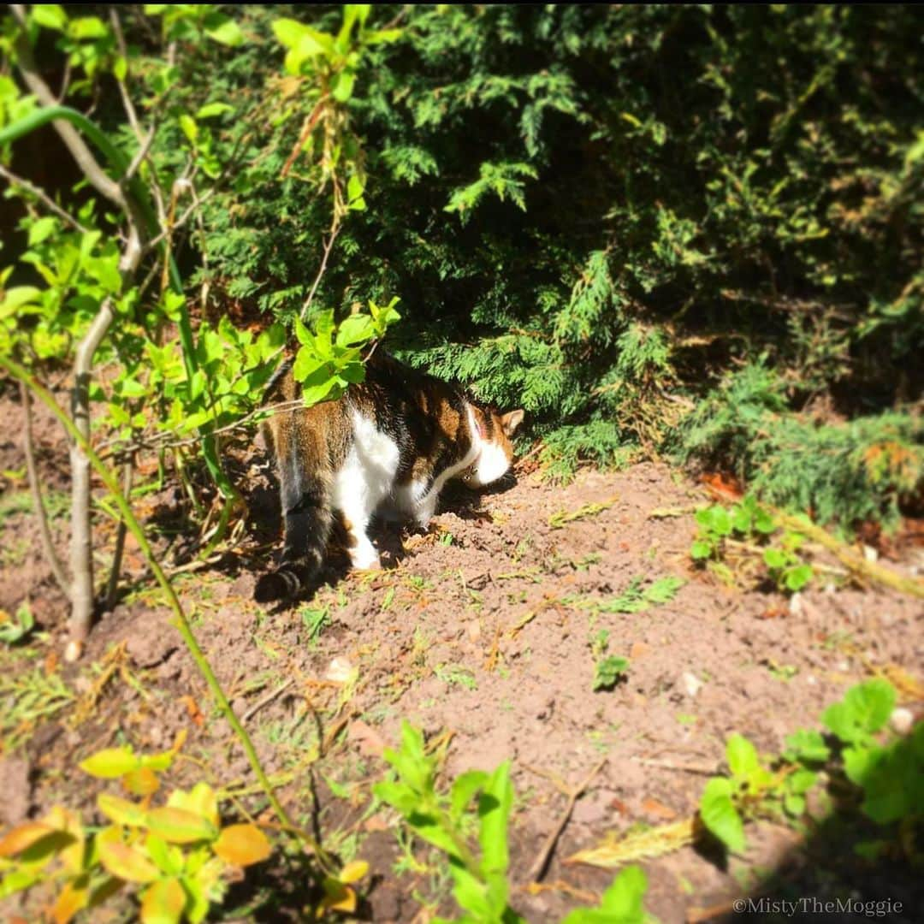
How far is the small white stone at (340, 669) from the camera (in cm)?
107.6
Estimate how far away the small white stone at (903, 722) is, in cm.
89.1
